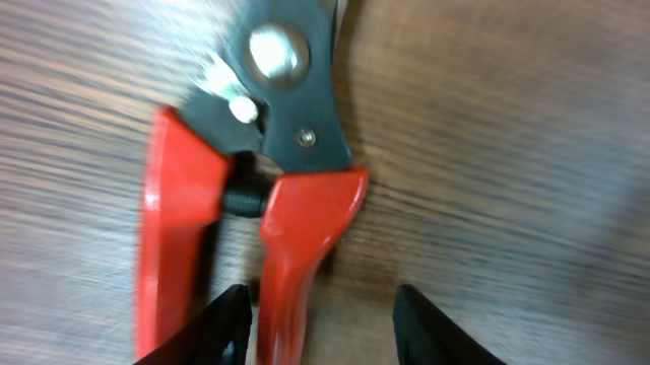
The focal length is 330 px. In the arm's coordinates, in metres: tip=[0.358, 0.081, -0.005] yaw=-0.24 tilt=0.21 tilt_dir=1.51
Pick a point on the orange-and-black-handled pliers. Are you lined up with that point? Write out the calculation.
Orange-and-black-handled pliers: pixel (258, 110)
Going straight down, the gripper lands at: (323, 289)
Offset right in the image ≈ -0.015 m
Offset up in the image ≈ 0.054 m
Image right, in the arm's axes = (cos(yaw), sin(yaw)) = (cos(-0.24), sin(-0.24)) = (0.971, -0.238)
Image up, in the arm's axes = (-sin(yaw), cos(yaw)) = (0.238, 0.971)
Move = offset right * image right + offset up * image up = -0.015 * (0.971, -0.238) + 0.054 * (0.238, 0.971) = (-0.002, 0.056) m
New position = tip + move = (0.358, 0.081) + (-0.002, 0.056) = (0.356, 0.137) m
Length of the move = sqrt((-0.002)^2 + 0.056^2) = 0.056 m
Lined up (within 0.02 m)? 0.056 >= 0.02, so no
